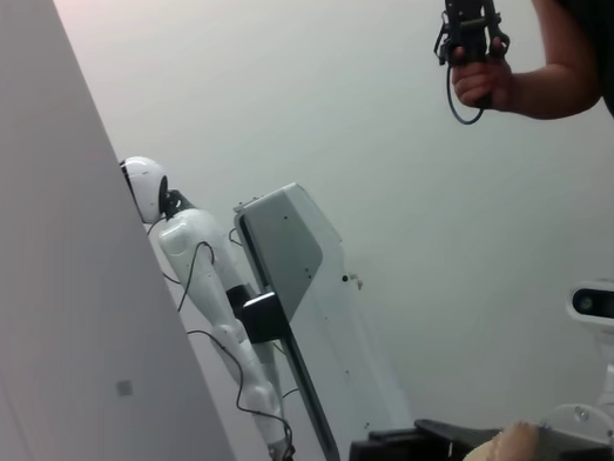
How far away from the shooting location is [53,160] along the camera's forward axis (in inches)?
41.32

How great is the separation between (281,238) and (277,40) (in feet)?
2.973

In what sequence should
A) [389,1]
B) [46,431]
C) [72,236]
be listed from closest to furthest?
1. [46,431]
2. [72,236]
3. [389,1]

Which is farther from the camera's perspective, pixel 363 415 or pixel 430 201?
pixel 430 201

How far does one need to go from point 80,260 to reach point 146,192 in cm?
123.8

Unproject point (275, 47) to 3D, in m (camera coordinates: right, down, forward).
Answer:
(-0.120, -0.694, 2.709)

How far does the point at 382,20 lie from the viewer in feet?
8.832

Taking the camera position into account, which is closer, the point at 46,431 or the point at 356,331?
the point at 46,431

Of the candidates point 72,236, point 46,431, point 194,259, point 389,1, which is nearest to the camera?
point 46,431

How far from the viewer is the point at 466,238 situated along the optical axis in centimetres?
271.4

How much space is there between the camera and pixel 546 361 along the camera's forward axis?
8.977 ft

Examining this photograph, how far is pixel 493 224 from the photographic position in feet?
8.893

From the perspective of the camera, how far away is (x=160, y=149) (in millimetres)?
2749

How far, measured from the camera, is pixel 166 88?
2738 millimetres

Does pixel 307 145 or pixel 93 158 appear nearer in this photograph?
pixel 93 158

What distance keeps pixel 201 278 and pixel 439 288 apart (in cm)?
102.6

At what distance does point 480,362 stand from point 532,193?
669 mm

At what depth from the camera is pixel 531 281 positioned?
2717 mm

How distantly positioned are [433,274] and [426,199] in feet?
0.943

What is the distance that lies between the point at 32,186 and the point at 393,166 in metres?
1.873

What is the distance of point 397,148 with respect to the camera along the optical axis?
270.5 centimetres

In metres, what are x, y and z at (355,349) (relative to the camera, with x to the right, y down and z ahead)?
(0.146, 0.361, 2.168)

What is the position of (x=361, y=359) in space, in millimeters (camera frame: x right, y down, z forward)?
(163, 389, 2168)
